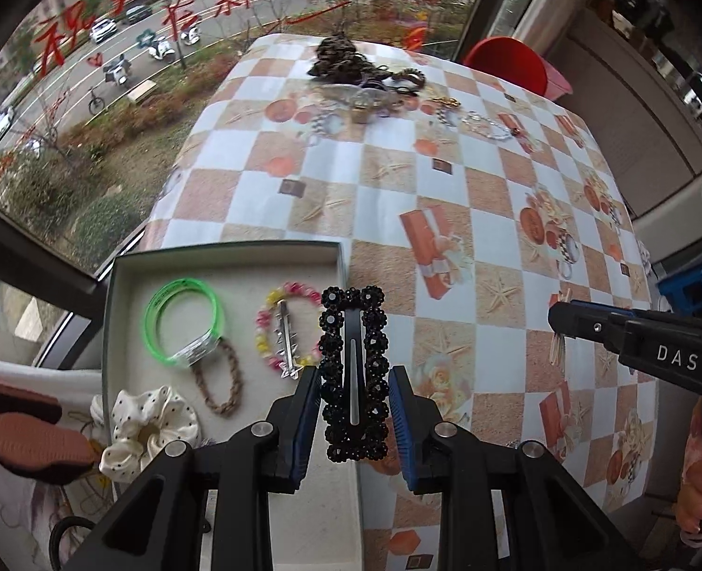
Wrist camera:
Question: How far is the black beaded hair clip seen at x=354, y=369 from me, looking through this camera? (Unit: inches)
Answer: 4.7

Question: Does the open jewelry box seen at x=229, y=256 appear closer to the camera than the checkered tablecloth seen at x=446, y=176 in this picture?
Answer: Yes.

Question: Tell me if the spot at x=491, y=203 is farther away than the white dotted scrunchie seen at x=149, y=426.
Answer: Yes.

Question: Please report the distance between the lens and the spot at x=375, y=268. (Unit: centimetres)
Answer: 26.8

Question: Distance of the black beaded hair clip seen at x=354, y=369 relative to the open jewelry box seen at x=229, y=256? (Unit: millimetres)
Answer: 168

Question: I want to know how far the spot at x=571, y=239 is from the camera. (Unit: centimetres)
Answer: 31.6

